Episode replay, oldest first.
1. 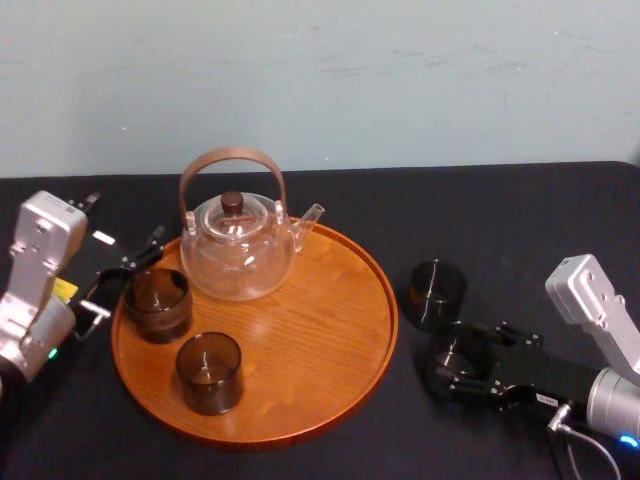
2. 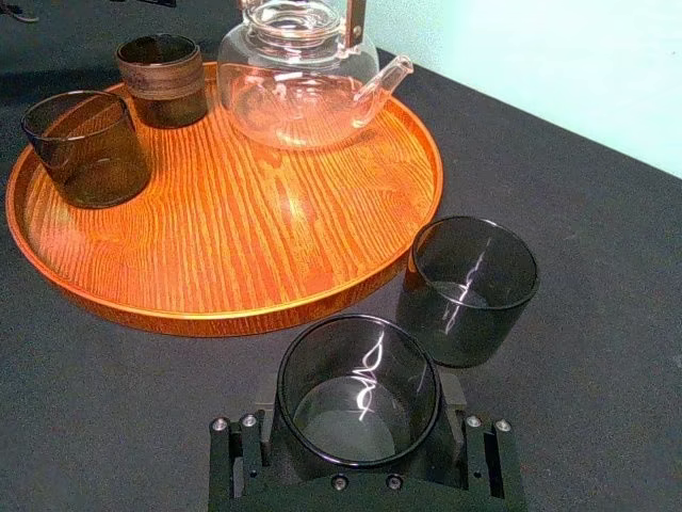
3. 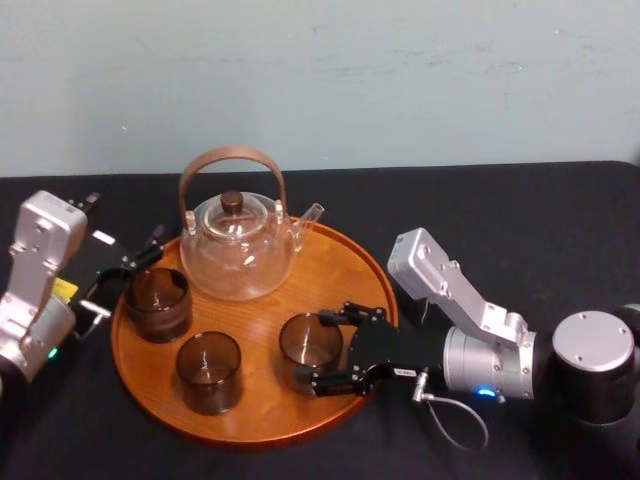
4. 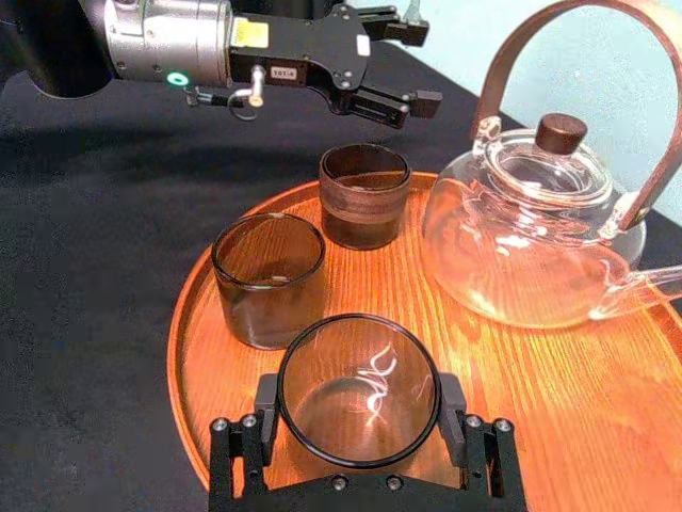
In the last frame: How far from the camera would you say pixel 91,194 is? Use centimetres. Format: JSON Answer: {"result_cm": 38.3}
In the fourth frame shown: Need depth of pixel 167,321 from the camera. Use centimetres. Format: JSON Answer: {"result_cm": 28.1}
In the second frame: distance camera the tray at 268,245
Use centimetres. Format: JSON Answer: {"result_cm": 28.8}
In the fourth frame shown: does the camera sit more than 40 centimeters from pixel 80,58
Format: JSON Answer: {"result": false}
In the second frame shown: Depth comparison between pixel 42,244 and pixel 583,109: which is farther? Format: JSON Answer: {"result": "pixel 583,109"}
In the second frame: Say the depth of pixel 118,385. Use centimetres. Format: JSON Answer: {"result_cm": 22.1}
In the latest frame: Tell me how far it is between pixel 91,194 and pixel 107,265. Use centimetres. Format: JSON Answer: {"result_cm": 10.6}
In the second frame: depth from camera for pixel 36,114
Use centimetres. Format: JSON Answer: {"result_cm": 28.7}
